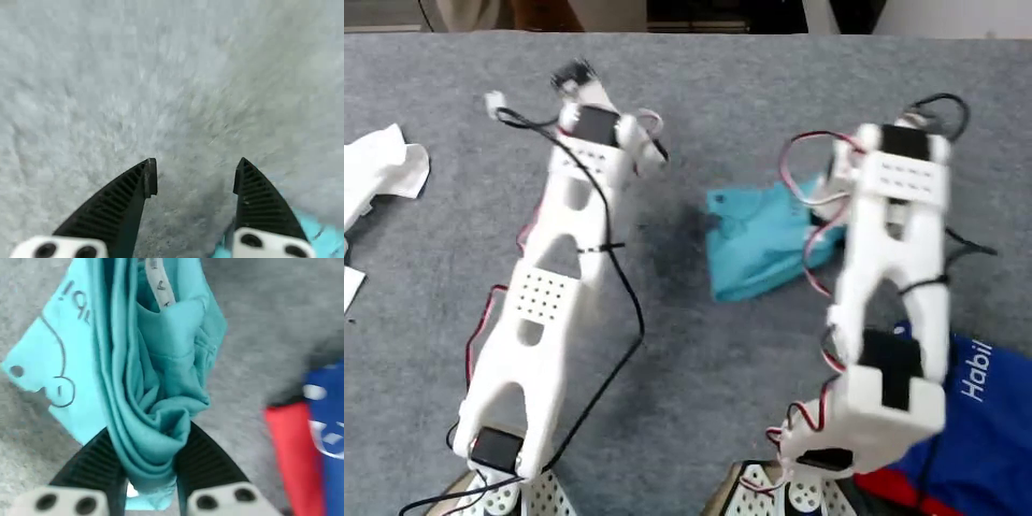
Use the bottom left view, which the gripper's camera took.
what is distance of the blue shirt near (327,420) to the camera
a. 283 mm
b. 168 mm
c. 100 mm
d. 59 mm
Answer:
b. 168 mm
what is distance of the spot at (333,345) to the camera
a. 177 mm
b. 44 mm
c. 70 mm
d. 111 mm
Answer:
a. 177 mm
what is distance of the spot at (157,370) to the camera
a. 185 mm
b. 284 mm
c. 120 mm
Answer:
c. 120 mm
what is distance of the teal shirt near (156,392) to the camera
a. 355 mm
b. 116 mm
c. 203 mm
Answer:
b. 116 mm
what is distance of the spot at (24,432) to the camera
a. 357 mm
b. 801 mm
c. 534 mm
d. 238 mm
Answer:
d. 238 mm
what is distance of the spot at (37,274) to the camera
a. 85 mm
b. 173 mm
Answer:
b. 173 mm
